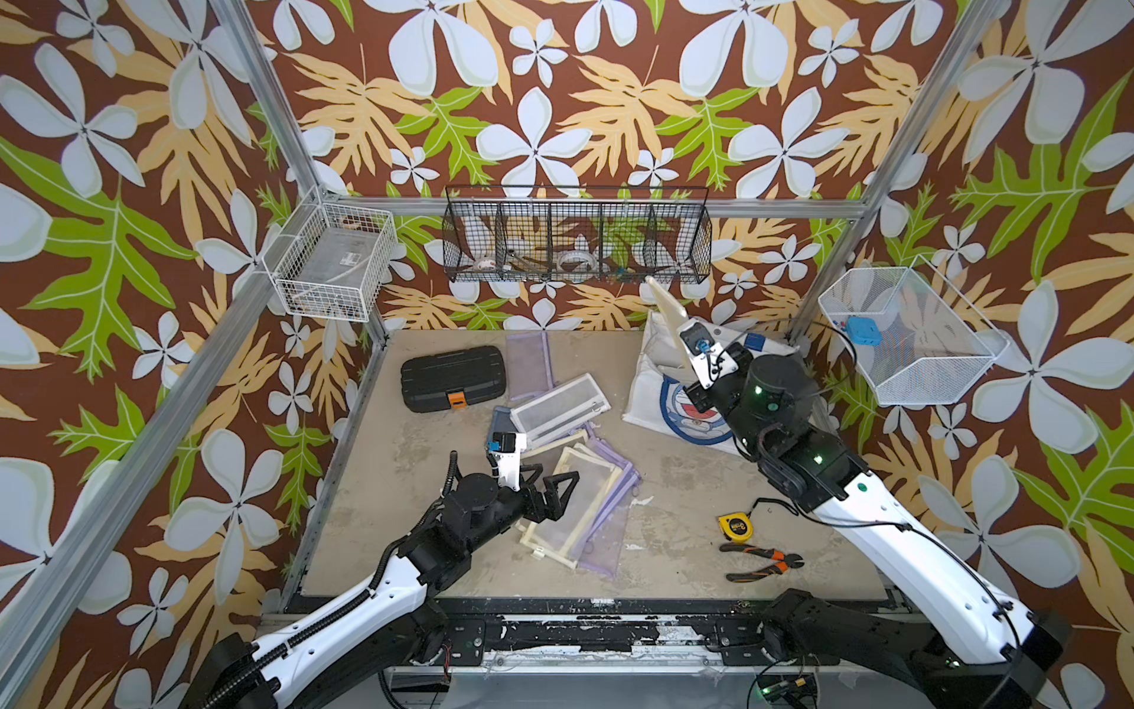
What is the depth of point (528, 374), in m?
1.14
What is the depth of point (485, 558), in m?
0.85
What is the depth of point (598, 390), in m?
1.06
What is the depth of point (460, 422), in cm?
104.0
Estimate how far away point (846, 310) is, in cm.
105.3
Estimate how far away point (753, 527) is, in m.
0.87
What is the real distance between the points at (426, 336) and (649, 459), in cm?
71.7
